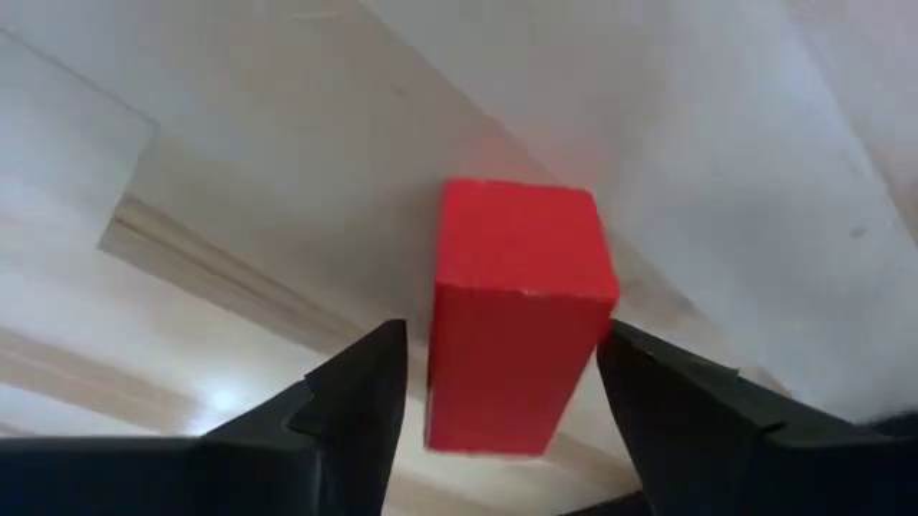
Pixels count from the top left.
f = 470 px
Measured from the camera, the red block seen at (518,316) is 8.2 cm away.
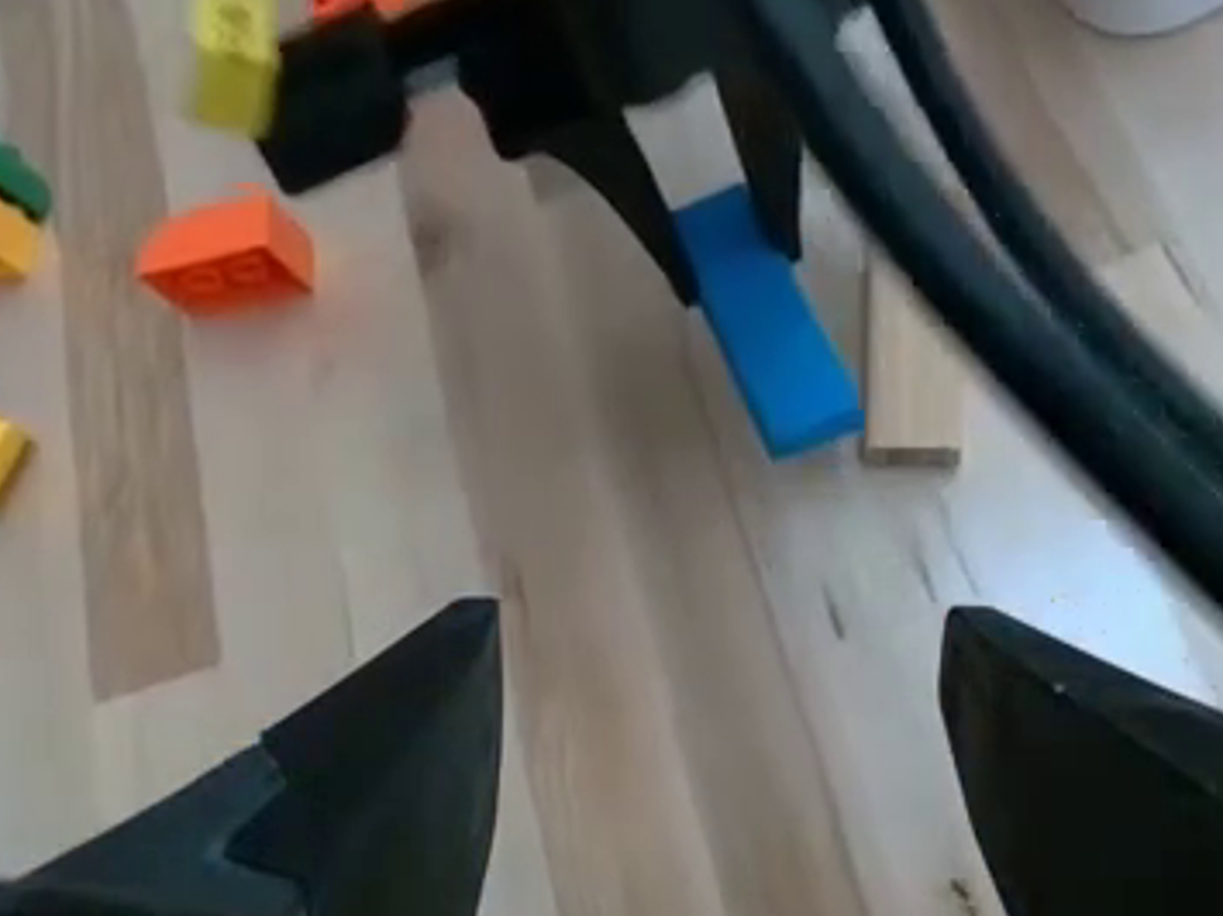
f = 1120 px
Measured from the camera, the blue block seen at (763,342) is 28.7 cm away.
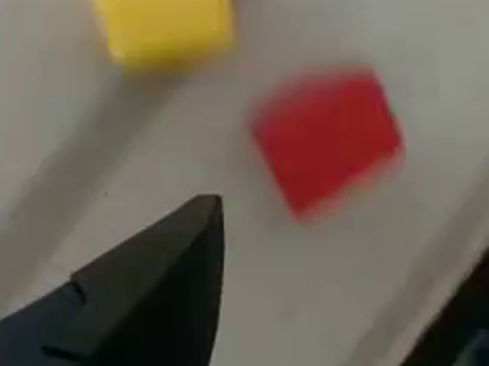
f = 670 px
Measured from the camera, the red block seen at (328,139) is 18.3 cm away.
